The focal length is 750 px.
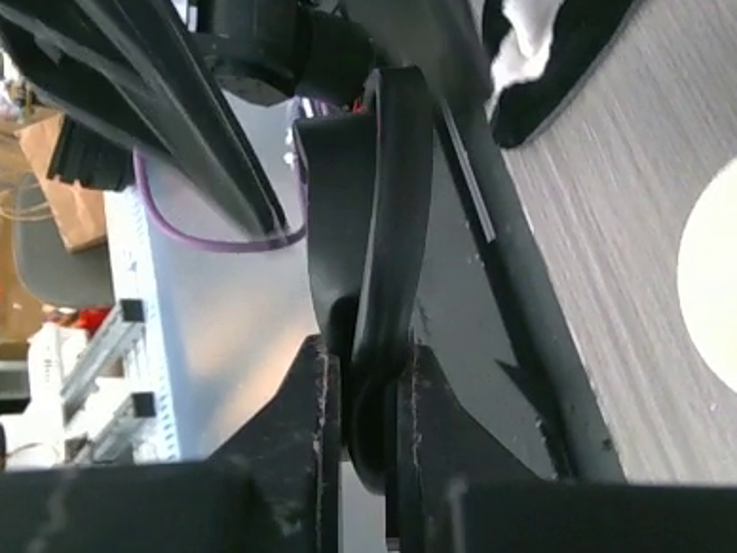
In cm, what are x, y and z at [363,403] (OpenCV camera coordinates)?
(-0.1, 2.1, 12.2)

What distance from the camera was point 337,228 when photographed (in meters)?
0.127

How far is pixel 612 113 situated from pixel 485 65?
0.776ft

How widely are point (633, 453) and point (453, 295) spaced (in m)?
0.151

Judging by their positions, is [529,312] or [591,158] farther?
[529,312]

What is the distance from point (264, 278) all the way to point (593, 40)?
36.6cm

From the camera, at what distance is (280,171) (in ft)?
2.120

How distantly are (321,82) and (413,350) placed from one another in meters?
0.415

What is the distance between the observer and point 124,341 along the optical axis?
887 millimetres

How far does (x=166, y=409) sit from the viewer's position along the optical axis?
2.668 feet

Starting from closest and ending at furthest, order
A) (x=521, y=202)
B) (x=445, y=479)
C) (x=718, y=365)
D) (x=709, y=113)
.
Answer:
(x=445, y=479), (x=718, y=365), (x=709, y=113), (x=521, y=202)

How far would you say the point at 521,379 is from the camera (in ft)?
1.371

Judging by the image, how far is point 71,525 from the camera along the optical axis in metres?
0.033

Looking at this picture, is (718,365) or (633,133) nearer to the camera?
(718,365)

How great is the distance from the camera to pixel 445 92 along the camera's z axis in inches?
7.13

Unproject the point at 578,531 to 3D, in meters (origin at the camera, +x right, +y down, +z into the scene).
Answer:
(0.009, 0.011, 0.032)

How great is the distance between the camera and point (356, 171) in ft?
0.428

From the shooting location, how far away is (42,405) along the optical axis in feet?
3.454

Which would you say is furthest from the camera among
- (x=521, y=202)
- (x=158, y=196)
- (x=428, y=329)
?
(x=158, y=196)

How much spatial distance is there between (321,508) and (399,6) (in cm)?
13.5

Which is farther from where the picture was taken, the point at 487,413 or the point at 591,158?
the point at 487,413

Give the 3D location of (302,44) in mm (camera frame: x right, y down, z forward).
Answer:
(-43, -152, 488)

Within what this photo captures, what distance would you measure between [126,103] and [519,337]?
12.01 inches
